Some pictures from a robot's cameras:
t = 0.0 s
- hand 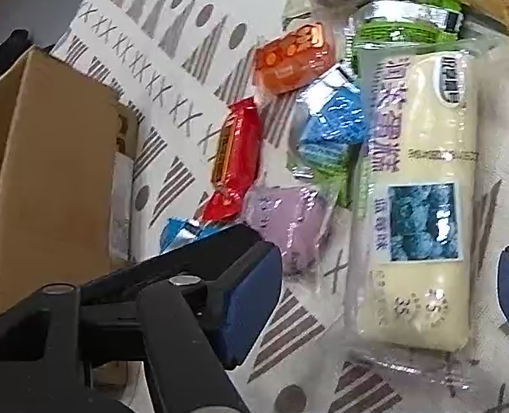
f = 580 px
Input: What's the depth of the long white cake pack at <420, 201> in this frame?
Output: approx. 201mm
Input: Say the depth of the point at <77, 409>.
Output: approx. 63mm
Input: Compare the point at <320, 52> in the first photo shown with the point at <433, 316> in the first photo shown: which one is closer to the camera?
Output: the point at <433, 316> in the first photo shown
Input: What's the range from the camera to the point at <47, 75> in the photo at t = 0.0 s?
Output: approx. 353mm
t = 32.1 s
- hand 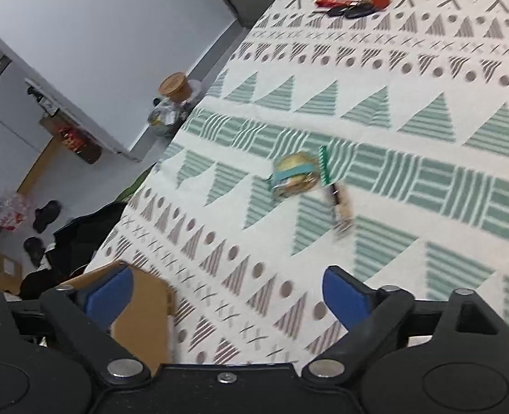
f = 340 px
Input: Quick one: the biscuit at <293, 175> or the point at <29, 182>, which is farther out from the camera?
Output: the point at <29, 182>
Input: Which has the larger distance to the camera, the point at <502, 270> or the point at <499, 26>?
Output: the point at <499, 26>
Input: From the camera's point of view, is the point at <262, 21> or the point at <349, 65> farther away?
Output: the point at <262, 21>
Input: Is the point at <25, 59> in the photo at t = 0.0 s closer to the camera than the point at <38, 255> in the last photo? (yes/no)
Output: yes
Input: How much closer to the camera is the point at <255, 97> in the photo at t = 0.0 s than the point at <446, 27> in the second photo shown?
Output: 61mm
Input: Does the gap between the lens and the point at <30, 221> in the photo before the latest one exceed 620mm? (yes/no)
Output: no
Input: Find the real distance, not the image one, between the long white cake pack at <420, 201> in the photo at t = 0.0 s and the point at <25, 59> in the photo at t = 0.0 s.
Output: approx. 283mm
